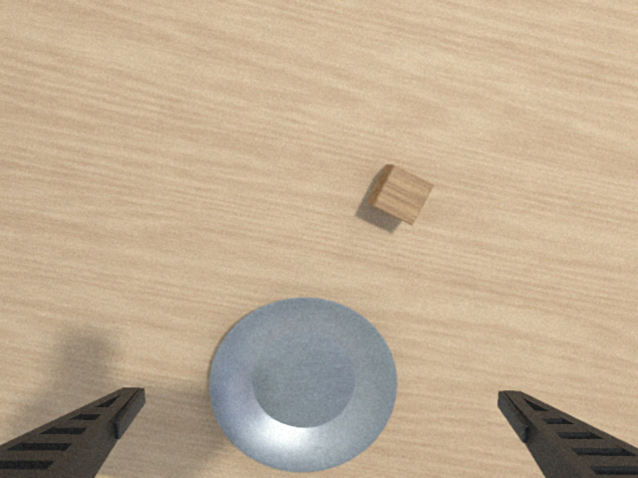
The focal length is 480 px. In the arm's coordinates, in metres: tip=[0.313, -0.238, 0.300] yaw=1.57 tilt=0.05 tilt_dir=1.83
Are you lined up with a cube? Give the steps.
Cube: pixel (400, 193)
Where the gripper would land: (306, 240)
Gap right in the image ≈ 0.072 m
Gap up in the image ≈ 0.043 m
Image right, in the arm's axes = (cos(yaw), sin(yaw)) = (cos(1.57), sin(1.57)) = (0.001, 1.000)
Image up, in the arm's axes = (-sin(yaw), cos(yaw)) = (-1.000, 0.001)
Move = gap right × image right + gap up × image up = 0.072 × (0.001, 1.000) + 0.043 × (-1.000, 0.001) = (-0.043, 0.072) m
New position = tip + move = (0.313, -0.238) + (-0.043, 0.072) = (0.270, -0.166) m
Distance to move = √((-0.043)² + 0.072²) = 0.084 m
Lined up (within 0.02 m)? 0.084 ≥ 0.02, so no
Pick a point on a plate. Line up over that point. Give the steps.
Plate: pixel (303, 384)
Where the gripper would land: (306, 240)
Gap right in the image ≈ -0.003 m
Gap up in the image ≈ -0.131 m
Image right, in the arm's axes = (cos(yaw), sin(yaw)) = (cos(1.57), sin(1.57)) = (0.001, 1.000)
Image up, in the arm's axes = (-sin(yaw), cos(yaw)) = (-1.000, 0.001)
Move = gap right × image right + gap up × image up = -0.003 × (0.001, 1.000) + (-0.131) × (-1.000, 0.001) = (0.131, -0.003) m
New position = tip + move = (0.313, -0.238) + (0.131, -0.003) = (0.444, -0.241) m
Distance to move = √(0.131² + (-0.003)²) = 0.131 m
Lined up already (within 0.02 m)? 0.131 ≥ 0.02, so no
